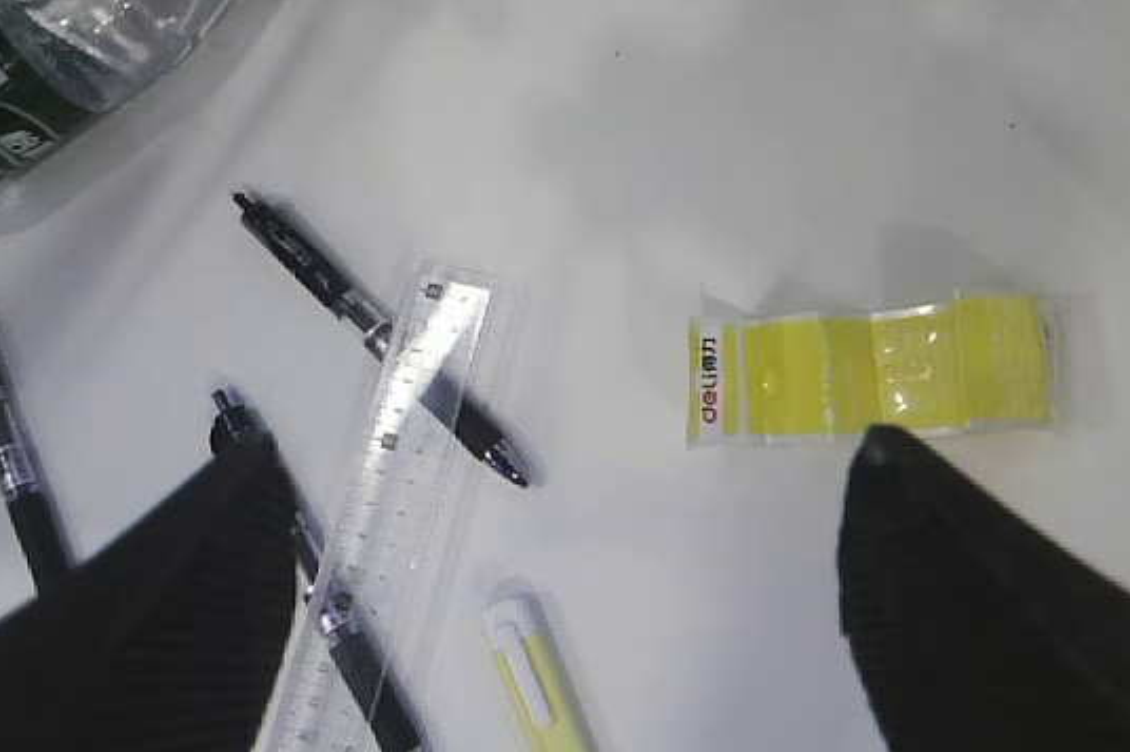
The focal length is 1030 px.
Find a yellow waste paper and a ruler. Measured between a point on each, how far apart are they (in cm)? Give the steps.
Yellow waste paper: pixel (960, 365), depth ≈ 29.1 cm
Ruler: pixel (319, 746), depth ≈ 32.1 cm
Difference across the image ≈ 22.2 cm
Depth difference = 32.1 − 29.1 = 3.0 cm
Total distance = √(difference across the image² + depth difference²) = √(22.2² + 3.0²) = 22.4 cm
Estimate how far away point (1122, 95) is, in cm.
31.9
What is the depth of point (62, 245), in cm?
39.4
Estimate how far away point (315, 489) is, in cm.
34.9
